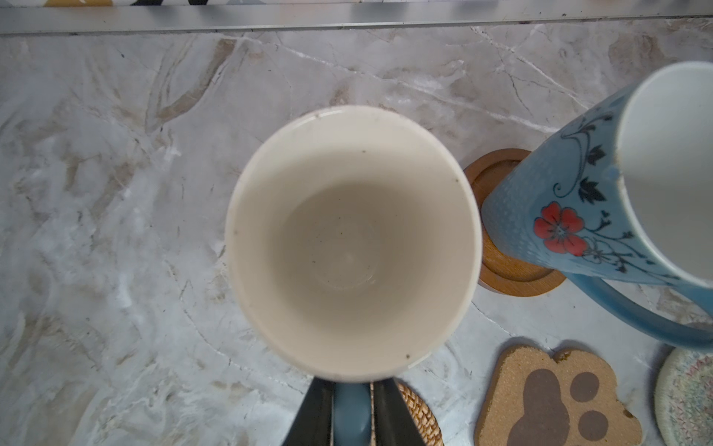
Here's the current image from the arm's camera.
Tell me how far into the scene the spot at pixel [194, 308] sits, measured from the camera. The camera is 17.1cm from the spot at pixel [194, 308].
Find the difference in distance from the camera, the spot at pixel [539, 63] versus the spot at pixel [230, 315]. Close to 4.3cm.
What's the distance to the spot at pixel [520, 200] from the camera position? It's roughly 13.0cm from the lens.
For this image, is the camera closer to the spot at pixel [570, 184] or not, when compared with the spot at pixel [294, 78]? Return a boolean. True
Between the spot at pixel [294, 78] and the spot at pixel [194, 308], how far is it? The distance is about 17.4cm.
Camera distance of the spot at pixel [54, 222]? Approximately 16.9cm.
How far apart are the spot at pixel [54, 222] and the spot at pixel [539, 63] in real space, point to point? Around 38.8cm.
